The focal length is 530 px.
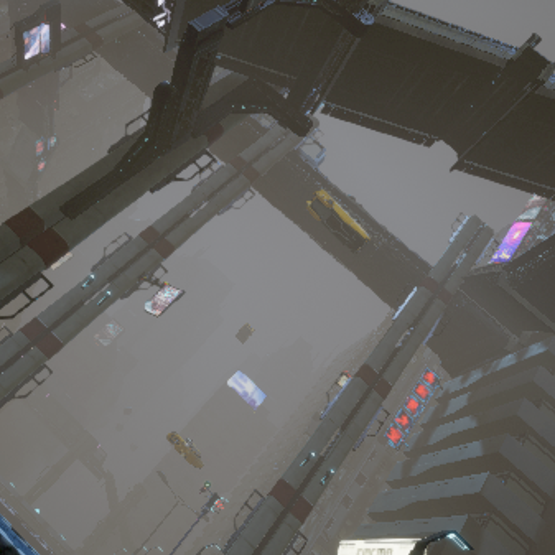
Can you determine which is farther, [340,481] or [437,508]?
[340,481]

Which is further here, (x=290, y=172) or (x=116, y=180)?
(x=290, y=172)

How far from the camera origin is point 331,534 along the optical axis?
54174 millimetres

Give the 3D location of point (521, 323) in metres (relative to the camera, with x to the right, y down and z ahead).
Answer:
(15.73, 3.06, 37.07)

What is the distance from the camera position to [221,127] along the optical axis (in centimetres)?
2309

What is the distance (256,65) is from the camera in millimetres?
24077

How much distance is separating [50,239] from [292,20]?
13390 millimetres

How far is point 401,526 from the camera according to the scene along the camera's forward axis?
115ft

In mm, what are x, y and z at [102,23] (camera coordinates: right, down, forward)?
(-13152, -18935, 38161)

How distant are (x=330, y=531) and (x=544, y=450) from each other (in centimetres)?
2717

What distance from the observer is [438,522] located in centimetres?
3178

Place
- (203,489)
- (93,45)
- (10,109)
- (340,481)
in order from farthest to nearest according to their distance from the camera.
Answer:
(10,109), (340,481), (93,45), (203,489)

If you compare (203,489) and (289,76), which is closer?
(289,76)

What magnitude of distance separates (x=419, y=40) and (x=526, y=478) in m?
25.3

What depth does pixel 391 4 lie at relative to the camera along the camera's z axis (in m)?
22.1

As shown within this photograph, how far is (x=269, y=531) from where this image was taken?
2655cm

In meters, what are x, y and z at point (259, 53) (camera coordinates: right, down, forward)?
(-0.93, -9.94, 23.60)

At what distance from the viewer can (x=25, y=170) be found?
2516 inches

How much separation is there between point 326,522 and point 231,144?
38.4 meters

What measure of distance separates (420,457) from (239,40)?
31817 millimetres

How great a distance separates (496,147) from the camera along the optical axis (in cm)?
2528

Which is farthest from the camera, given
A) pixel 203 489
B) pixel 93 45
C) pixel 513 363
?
pixel 513 363

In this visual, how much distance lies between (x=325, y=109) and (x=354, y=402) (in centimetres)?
1666
